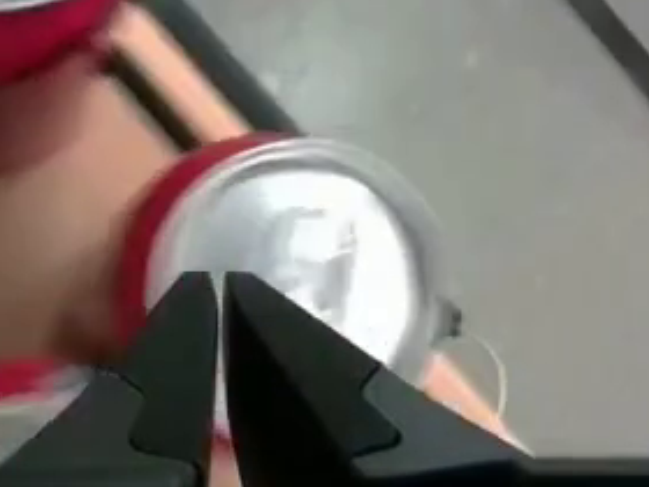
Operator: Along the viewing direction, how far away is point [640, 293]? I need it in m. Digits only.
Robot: 1.48
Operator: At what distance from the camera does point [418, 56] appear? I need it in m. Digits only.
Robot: 1.37
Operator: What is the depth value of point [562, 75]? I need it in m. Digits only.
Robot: 1.48
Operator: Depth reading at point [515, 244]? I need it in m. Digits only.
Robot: 1.39
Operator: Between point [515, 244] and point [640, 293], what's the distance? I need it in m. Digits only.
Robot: 0.26
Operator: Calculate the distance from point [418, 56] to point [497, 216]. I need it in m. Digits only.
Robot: 0.31
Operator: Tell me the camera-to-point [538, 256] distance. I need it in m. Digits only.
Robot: 1.41
